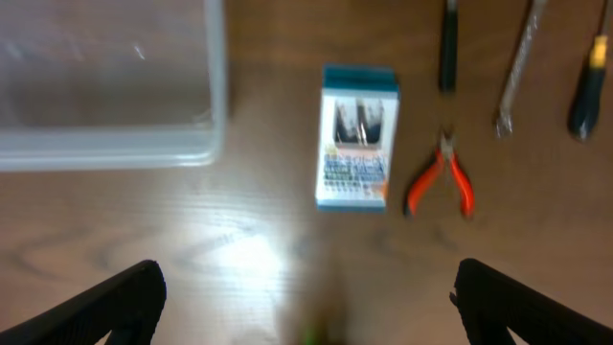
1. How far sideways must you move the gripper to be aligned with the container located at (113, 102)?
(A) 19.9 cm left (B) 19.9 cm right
(A)
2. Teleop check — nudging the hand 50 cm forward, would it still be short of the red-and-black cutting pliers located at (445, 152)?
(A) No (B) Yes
(A)
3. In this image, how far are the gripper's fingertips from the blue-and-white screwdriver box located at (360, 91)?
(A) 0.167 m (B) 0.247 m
(B)
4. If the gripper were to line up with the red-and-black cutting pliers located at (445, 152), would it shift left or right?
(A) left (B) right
(B)
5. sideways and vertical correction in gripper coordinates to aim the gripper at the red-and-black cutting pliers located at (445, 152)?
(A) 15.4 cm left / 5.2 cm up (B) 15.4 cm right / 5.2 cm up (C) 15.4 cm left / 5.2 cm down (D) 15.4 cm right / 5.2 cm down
(D)
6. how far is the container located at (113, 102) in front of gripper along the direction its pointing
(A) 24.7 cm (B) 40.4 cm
(A)
